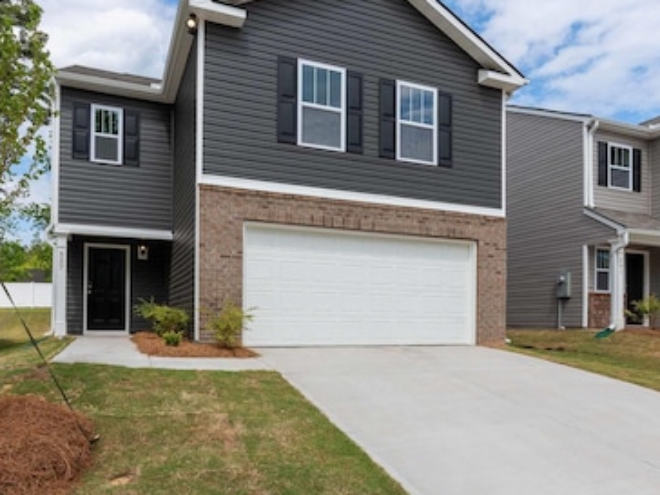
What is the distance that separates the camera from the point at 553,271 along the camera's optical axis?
17.8 metres

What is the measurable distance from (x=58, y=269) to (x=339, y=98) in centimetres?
717

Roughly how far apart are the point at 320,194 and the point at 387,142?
185cm

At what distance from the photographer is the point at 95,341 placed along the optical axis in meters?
10.8

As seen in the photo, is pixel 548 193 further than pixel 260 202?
Yes

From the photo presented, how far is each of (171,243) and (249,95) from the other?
14.3 ft

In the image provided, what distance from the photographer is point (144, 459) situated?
4.81m

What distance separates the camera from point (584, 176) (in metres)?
17.0

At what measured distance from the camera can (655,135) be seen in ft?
59.0

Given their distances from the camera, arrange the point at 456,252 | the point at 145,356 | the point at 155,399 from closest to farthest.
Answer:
the point at 155,399 < the point at 145,356 < the point at 456,252

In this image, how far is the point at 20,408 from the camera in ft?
16.7

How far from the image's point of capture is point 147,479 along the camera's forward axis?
4458 millimetres

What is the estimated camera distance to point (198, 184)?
32.8 ft

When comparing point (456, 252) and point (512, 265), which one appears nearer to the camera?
point (456, 252)

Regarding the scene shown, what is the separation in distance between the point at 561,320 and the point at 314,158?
10054 mm

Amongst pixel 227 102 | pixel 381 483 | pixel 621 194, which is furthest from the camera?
pixel 621 194

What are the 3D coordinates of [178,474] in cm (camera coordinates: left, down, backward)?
(120, 179, -456)

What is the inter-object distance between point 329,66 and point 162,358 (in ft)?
20.5

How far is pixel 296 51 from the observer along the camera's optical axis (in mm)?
11020

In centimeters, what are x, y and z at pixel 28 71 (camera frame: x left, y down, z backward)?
(252, -147, -486)

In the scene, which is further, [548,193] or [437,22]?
[548,193]

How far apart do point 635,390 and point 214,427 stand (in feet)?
20.5

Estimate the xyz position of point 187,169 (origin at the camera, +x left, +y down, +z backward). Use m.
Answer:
(2.75, -1.50, -11.29)
